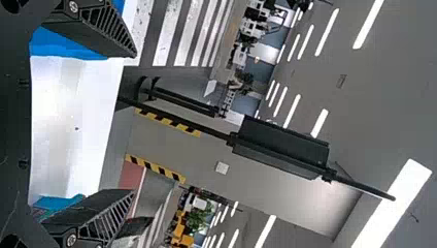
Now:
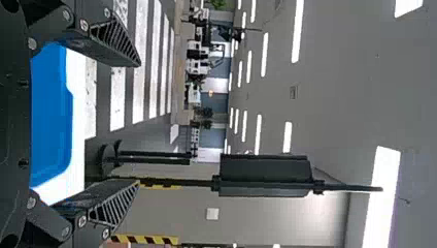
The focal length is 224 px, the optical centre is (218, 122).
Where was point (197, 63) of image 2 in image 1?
[252, 24]
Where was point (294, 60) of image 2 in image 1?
[356, 46]
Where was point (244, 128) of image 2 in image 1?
[279, 104]
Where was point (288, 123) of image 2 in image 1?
[324, 111]
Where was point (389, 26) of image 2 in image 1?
out of view
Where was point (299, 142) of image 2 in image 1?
[330, 132]
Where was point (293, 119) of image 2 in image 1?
[331, 108]
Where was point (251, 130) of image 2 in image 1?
[286, 108]
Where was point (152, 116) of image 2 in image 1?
[193, 64]
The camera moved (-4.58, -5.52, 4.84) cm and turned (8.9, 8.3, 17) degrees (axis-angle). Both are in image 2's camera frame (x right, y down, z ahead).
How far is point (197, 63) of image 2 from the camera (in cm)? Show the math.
Match in image 1: (252, 24)
Lens distortion: small
Corrected for the turn = (252, 24) rotated by (-8.9, -8.3, -17) degrees = (195, 62)
Parallax in x = 195 - 197 = -2 px, too small to triangulate
Estimated depth ≈ 870.9 cm
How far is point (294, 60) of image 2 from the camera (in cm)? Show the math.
Match in image 1: (356, 46)
Lens distortion: small
Corrected for the turn = (356, 46) rotated by (-8.9, -8.3, -17) degrees = (290, 58)
Parallax in x = 290 - 294 = -4 px, too small to triangulate
Estimated depth ≈ 407.3 cm
